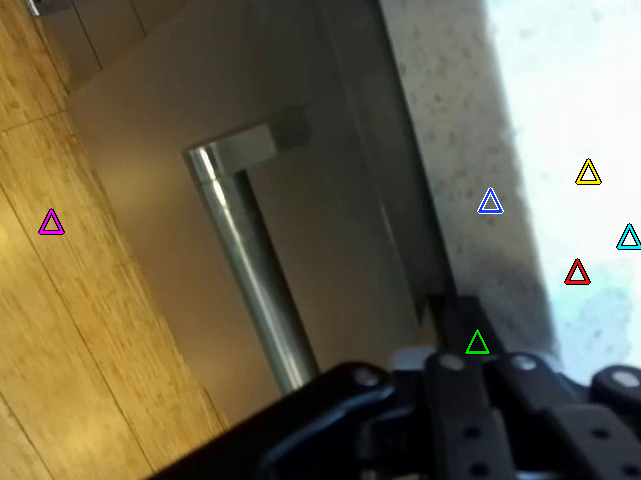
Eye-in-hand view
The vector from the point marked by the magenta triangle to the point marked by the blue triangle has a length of 90.4 cm.
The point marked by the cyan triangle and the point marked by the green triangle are 4.9 cm apart.
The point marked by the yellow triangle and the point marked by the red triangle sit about 2.4 cm from each other.
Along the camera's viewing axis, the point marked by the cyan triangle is 15.0 cm out.
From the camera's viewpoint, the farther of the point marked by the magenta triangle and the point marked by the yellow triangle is the point marked by the magenta triangle.
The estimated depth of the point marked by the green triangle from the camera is 13.7 cm.
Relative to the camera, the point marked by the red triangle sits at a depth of 14.7 cm.
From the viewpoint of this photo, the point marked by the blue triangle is 14.7 cm away.
